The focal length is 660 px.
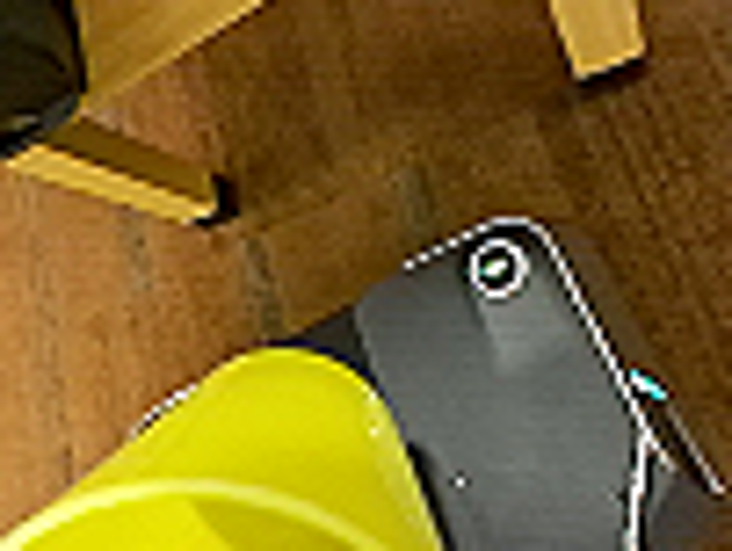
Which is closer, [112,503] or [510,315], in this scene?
[112,503]

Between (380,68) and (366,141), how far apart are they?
123 millimetres

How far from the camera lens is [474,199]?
996mm

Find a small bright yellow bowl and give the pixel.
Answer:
(221, 511)

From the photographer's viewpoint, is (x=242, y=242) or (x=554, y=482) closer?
(x=554, y=482)

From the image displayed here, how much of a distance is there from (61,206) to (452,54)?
3.190ft

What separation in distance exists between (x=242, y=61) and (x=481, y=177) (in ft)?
1.83

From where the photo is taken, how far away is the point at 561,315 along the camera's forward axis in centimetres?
63.3

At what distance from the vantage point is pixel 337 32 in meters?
1.16

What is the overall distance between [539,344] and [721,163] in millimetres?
394

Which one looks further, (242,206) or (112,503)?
(242,206)

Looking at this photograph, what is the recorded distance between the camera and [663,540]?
22.93 inches

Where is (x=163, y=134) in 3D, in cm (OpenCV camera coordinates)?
(-42.4, -29.6, 134.8)

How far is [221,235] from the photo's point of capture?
123.1 centimetres

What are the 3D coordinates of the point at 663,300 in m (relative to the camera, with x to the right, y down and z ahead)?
(0.370, 0.033, 0.855)

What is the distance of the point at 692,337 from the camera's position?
838 millimetres

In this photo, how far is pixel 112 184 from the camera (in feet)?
3.17

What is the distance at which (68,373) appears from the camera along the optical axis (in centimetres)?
141.1
